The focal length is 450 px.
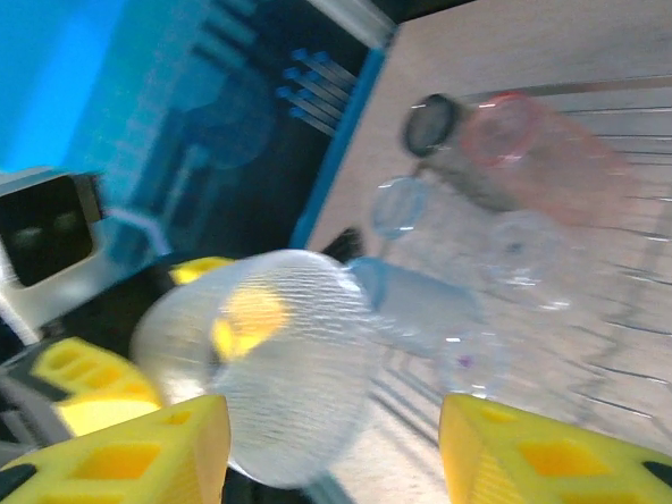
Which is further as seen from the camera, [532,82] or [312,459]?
[532,82]

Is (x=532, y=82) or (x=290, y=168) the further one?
(x=290, y=168)

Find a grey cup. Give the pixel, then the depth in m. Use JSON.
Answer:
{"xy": [439, 134], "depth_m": 0.383}

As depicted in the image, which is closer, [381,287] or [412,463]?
[381,287]

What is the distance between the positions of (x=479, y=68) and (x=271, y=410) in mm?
604

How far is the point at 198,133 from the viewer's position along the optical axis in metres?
0.738

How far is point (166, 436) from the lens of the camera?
71mm

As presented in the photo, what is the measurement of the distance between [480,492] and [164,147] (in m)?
0.742

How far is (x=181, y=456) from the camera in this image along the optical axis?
66 mm

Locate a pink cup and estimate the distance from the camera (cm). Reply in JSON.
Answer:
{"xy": [544, 148], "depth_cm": 32.2}

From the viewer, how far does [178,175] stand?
73.7cm

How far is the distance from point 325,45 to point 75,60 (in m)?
0.419

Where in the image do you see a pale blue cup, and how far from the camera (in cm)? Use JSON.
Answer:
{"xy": [422, 307], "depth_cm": 40.5}

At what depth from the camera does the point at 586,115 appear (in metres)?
0.467

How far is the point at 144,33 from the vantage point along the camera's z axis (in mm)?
663

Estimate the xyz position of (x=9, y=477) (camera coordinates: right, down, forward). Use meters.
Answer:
(-0.045, 0.031, 0.060)

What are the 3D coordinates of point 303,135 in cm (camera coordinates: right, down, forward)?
(-6.1, -22.0, 84.0)

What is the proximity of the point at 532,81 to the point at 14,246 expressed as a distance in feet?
1.812

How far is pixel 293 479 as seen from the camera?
0.133 meters

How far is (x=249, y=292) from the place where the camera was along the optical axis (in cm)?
14.6
